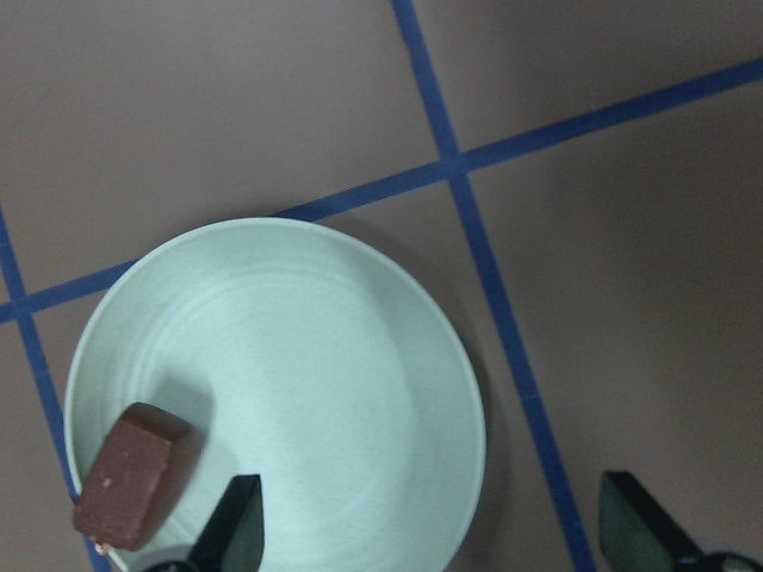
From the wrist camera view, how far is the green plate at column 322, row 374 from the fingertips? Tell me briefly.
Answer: The separation between the fingertips and the green plate at column 322, row 374 measures 12.1 cm.
